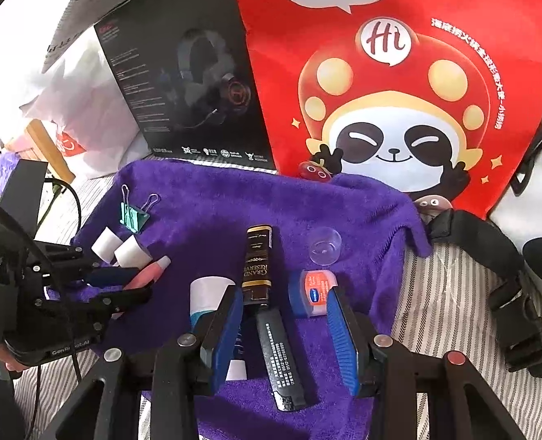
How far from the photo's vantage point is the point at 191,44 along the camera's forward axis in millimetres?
184

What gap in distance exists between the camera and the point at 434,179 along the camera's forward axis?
0.178 m

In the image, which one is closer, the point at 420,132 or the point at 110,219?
the point at 420,132

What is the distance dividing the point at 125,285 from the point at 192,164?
14.3 cm

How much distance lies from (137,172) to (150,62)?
14.2cm

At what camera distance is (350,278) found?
0.187m

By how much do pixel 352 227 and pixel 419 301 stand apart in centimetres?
8.4

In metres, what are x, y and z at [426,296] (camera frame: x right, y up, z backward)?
(0.126, -0.062, -0.170)

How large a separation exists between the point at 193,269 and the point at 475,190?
0.265m

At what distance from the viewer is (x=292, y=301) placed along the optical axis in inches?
6.76

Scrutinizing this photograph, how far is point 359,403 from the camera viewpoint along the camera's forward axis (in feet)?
0.363

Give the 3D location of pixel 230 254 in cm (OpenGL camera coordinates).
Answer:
(-3.6, -3.1, -22.3)

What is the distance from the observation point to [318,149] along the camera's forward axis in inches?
8.13

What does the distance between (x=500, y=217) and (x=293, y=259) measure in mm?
203

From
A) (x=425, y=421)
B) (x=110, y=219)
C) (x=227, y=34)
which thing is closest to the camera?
(x=425, y=421)

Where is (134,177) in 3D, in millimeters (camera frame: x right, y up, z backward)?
(-181, 58, -295)

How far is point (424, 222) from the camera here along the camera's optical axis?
7.84 inches

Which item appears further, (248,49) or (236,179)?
(236,179)

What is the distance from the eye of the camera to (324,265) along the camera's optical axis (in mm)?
199

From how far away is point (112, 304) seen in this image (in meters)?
0.168

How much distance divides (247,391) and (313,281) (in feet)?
0.315

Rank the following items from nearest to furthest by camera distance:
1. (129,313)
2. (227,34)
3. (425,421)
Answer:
(425,421)
(227,34)
(129,313)

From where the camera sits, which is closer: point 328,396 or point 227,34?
point 328,396
